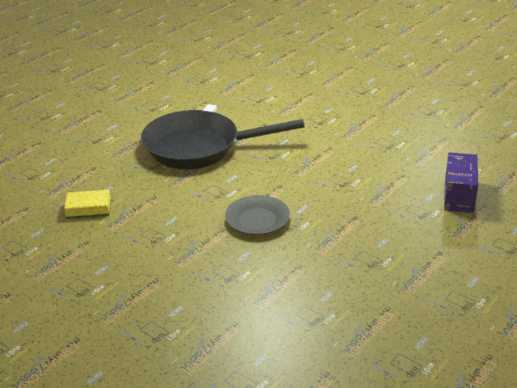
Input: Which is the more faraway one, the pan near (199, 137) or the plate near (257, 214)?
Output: I think the pan.
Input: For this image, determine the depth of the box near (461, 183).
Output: 174 centimeters or so.
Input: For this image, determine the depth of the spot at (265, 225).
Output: Approximately 175 centimeters.
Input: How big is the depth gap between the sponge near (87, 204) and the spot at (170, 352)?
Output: That's about 33 centimeters.
